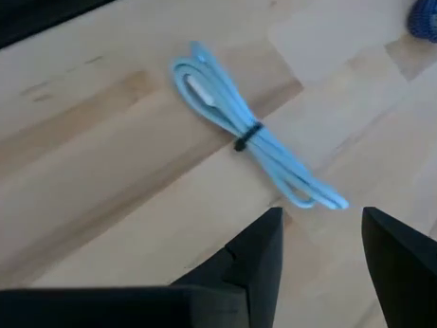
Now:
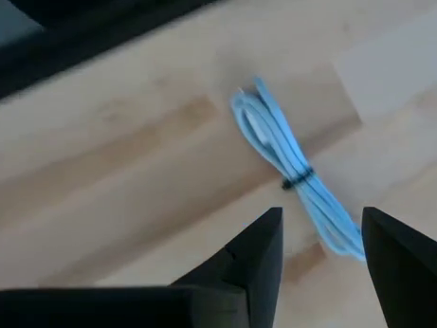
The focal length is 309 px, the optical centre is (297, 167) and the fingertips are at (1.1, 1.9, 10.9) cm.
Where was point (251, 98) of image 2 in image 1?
[191, 59]
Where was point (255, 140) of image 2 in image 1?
[200, 104]
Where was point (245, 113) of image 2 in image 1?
[187, 78]
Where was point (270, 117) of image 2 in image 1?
[214, 76]
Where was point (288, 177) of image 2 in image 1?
[239, 134]
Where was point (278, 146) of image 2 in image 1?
[225, 104]
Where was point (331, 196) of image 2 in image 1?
[284, 148]
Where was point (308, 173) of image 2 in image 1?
[258, 125]
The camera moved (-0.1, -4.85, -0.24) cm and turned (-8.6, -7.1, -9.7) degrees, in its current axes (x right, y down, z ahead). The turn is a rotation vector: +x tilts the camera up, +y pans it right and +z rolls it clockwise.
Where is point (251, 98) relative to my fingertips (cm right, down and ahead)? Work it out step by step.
Match in image 1: (191, 59)
Lens distortion: small
Corrected for the turn = (191, 59) rotated by (8.6, 7.1, 9.7) degrees = (250, -6)
Parallax in y = -6 - 98 = -104 px
Pixels from centre = -6 - 167 = -173 px
Depth = (focal length * move down - pixels from centre * move ahead) / parallax = (309 * (-4.85) - (-173) * (-0.24)) / (-104) = (-1498.65 - 41.52) / (-104) = -1540.17 / (-104) = 14.8 cm
Right of the camera = (x - centre x) * depth / focal length = (251 - 297) * 14.8 / 309 = -2.2 cm
Down from the camera = (y - centre y) * depth / focal length = (98 - 167) * 14.8 / 309 = -3.3 cm
Offset = (right, down, depth) - fingertips = (-2.2, -3.3, 14.8) - (1.1, 1.9, 10.9) = (-3.3, -5.2, 3.9) cm
Between the fingers? no
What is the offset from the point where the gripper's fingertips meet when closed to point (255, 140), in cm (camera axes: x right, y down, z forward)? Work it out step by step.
Match in image 1: (200, 104)
Lens distortion: small
Corrected for the turn = (200, 104) rotated by (8.6, 7.1, 9.7) degrees = (253, 44)
Parallax in y = 44 - 140 = -96 px
Pixels from centre = 44 - 167 = -123 px
Depth = (focal length * move down - pixels from centre * move ahead) / parallax = (309 * (-4.85) - (-123) * (-0.24)) / (-96) = (-1498.65 - 29.52) / (-96) = -1528.17 / (-96) = 15.9 cm
Right of the camera = (x - centre x) * depth / focal length = (255 - 297) * 15.9 / 309 = -2.2 cm
Down from the camera = (y - centre y) * depth / focal length = (140 - 167) * 15.9 / 309 = -1.4 cm
Offset = (right, down, depth) - fingertips = (-2.2, -1.4, 15.9) - (1.1, 1.9, 10.9) = (-3.3, -3.3, 5.0) cm
Between the fingers? no
